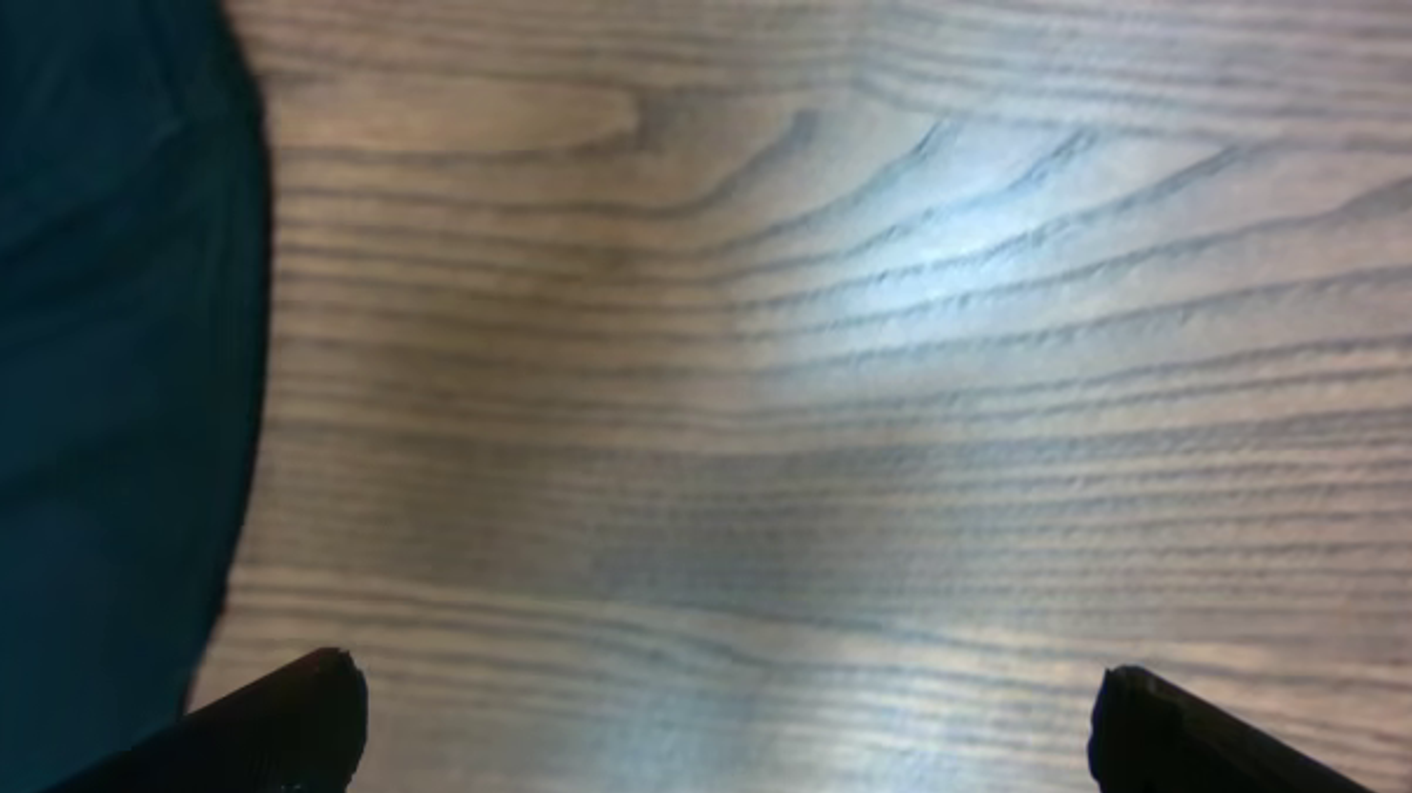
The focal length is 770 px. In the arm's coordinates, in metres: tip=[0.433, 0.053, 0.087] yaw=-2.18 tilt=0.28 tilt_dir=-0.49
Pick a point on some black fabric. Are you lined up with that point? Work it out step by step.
Black fabric: pixel (125, 163)
Where the gripper would land: (743, 495)
Gap right in the picture ≈ -0.139 m
Gap up in the picture ≈ 0.077 m
Picture right, in the arm's axes = (cos(yaw), sin(yaw)) = (cos(-2.18), sin(-2.18)) = (-0.572, -0.820)
Picture up, in the arm's axes = (-sin(yaw), cos(yaw)) = (0.820, -0.572)
Move = gap right × picture right + gap up × picture up = -0.139 × (-0.572, -0.820) + 0.077 × (0.820, -0.572) = (0.143, 0.070) m
Goal = tip + move = (0.433, 0.053) + (0.143, 0.070) = (0.576, 0.123) m
Distance to move = √(0.143² + 0.070²) = 0.159 m
Lined up (within 0.02 m)? 0.159 ≥ 0.02, so no
